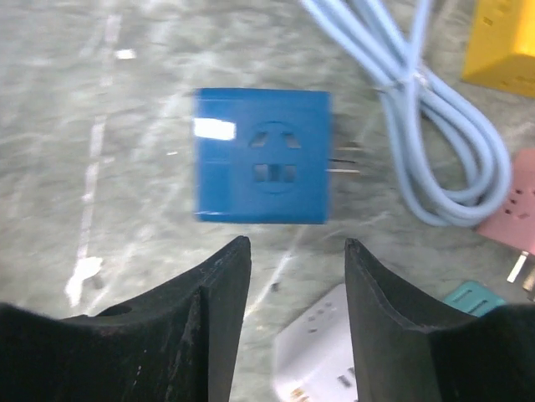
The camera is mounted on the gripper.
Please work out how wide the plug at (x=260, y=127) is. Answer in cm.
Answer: 5.5
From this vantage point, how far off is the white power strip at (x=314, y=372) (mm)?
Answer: 172
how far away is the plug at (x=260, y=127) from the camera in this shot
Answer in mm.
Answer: 151
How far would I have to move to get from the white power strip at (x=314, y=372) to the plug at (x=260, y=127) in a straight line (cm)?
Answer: 11.6
